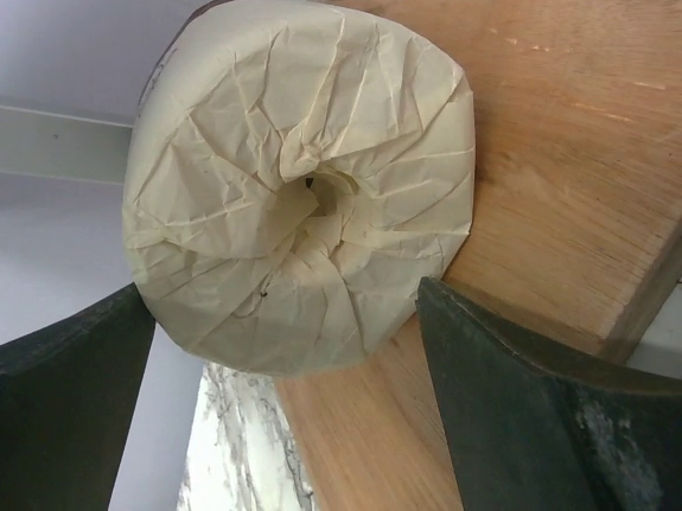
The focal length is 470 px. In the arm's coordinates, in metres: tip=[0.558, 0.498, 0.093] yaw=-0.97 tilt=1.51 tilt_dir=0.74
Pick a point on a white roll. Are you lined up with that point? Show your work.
White roll: pixel (300, 172)
Spot straight below the gripper: (286, 290)
Offset right in the picture ~ 0.035 m
Offset up in the picture ~ 0.019 m
Picture right, in the arm's axes = (cos(yaw), sin(yaw)) = (cos(-0.97), sin(-0.97)) = (0.565, -0.825)
Picture up, in the arm's axes = (-sin(yaw), cos(yaw)) = (0.825, 0.565)
Move = offset right * picture right + offset up * picture up = 0.035 * (0.565, -0.825) + 0.019 * (0.825, 0.565) = (0.035, -0.018) m
New position = tip + move = (0.558, 0.498) + (0.035, -0.018) = (0.593, 0.480) m
Distance to move = sqrt(0.035**2 + (-0.018)**2) = 0.039 m
Lined up (within 0.02 m)? 0.039 >= 0.02, so no
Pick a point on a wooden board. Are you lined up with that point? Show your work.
Wooden board: pixel (572, 250)
Spot straight below the gripper: (286, 290)
Offset right in the picture ~ 0.062 m
Offset up in the picture ~ -0.004 m
Picture right, in the arm's axes = (cos(yaw), sin(yaw)) = (cos(-0.97), sin(-0.97)) = (0.565, -0.825)
Picture up, in the arm's axes = (-sin(yaw), cos(yaw)) = (0.825, 0.565)
Move = offset right * picture right + offset up * picture up = 0.062 * (0.565, -0.825) + (-0.004) * (0.825, 0.565) = (0.032, -0.053) m
New position = tip + move = (0.558, 0.498) + (0.032, -0.053) = (0.590, 0.445) m
Distance to move = sqrt(0.032**2 + (-0.053)**2) = 0.062 m
Lined up (within 0.02 m)? 0.062 >= 0.02, so no
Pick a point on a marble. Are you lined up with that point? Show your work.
Marble: pixel (243, 460)
Spot straight below the gripper: (286, 290)
Offset right in the picture ~ -0.234 m
Offset up in the picture ~ -0.029 m
Picture right, in the arm's axes = (cos(yaw), sin(yaw)) = (cos(-0.97), sin(-0.97)) = (0.565, -0.825)
Picture up, in the arm's axes = (-sin(yaw), cos(yaw)) = (0.825, 0.565)
Move = offset right * picture right + offset up * picture up = -0.234 * (0.565, -0.825) + (-0.029) * (0.825, 0.565) = (-0.156, 0.177) m
New position = tip + move = (0.558, 0.498) + (-0.156, 0.177) = (0.402, 0.675) m
Distance to move = sqrt((-0.156)**2 + 0.177**2) = 0.236 m
Lined up (within 0.02 m)? 0.236 >= 0.02, so no
